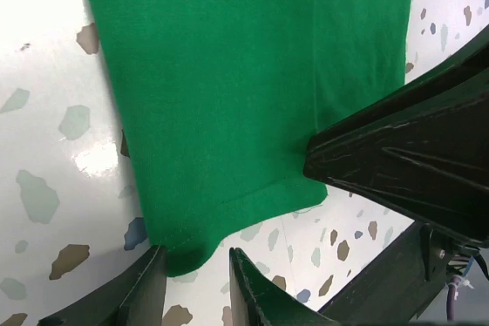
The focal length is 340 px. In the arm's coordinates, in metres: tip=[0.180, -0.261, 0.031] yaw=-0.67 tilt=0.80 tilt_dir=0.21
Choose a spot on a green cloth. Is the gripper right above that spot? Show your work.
Green cloth: at (228, 74)
Where the gripper would land: (175, 239)
Offset right in the image ≈ 0.031 m
Offset up in the image ≈ 0.077 m
Image right, in the arm's axes = (cos(yaw), sin(yaw)) = (cos(-0.67), sin(-0.67)) = (0.784, -0.621)
Image up, in the arm's axes = (-sin(yaw), cos(yaw)) = (0.621, 0.784)
Move = offset right × image right + offset up × image up = 0.031 × (0.784, -0.621) + 0.077 × (0.621, 0.784) = (0.072, 0.041) m
Goal = tip + move = (0.180, -0.261) + (0.072, 0.041) = (0.252, -0.220) m
Length of the move = √(0.072² + 0.041²) = 0.083 m
Lined up (within 0.02 m)? 0.083 ≥ 0.02, so no
